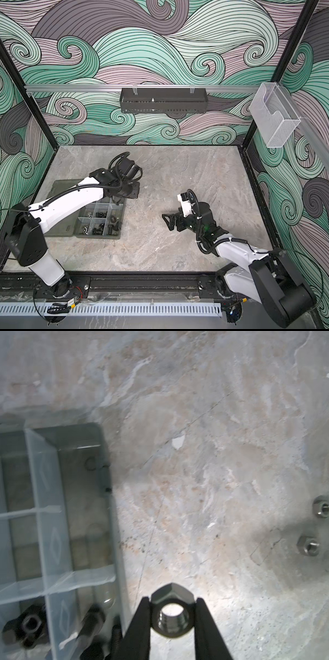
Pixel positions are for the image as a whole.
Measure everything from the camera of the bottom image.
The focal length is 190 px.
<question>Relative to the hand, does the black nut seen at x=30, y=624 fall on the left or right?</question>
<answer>left</answer>
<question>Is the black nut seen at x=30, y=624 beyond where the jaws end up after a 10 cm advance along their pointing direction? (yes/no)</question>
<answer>no</answer>
